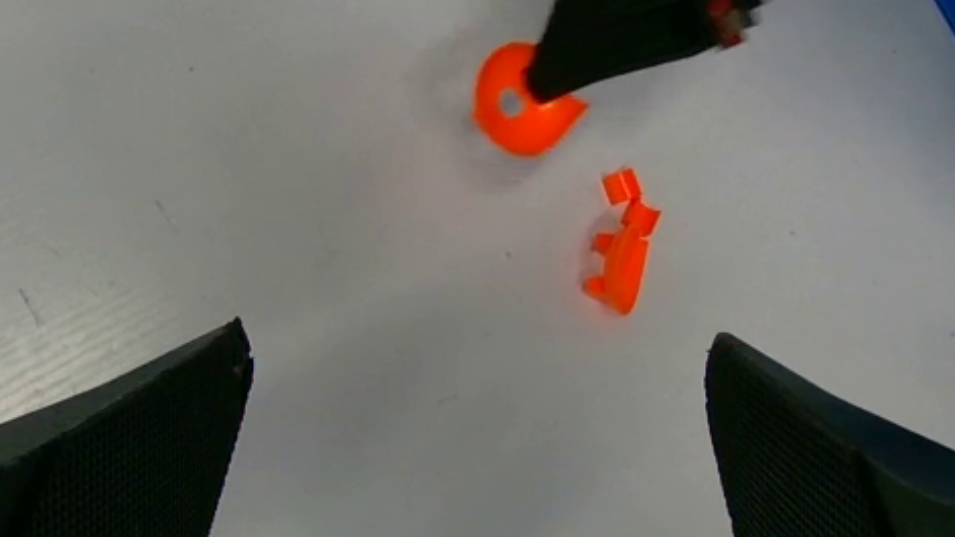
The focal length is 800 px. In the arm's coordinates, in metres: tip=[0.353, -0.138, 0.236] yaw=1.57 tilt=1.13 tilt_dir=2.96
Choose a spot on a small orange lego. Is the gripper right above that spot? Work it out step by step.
Small orange lego: pixel (522, 124)
Where the gripper would land: (313, 385)
Error right in the image: about 0.071 m
Error up in the image: about 0.109 m
Image right, in the arm's axes = (cos(yaw), sin(yaw)) = (cos(1.57), sin(1.57)) = (0.001, 1.000)
Image up, in the arm's axes = (-sin(yaw), cos(yaw)) = (-1.000, 0.001)
Move = error right * image right + error up * image up = 0.071 * (0.001, 1.000) + 0.109 * (-1.000, 0.001) = (-0.109, 0.071) m
New position = tip + move = (0.353, -0.138) + (-0.109, 0.071) = (0.244, -0.067) m
Length of the move = sqrt((-0.109)^2 + 0.071^2) = 0.130 m
Lined up (within 0.02 m)? 0.130 >= 0.02, so no
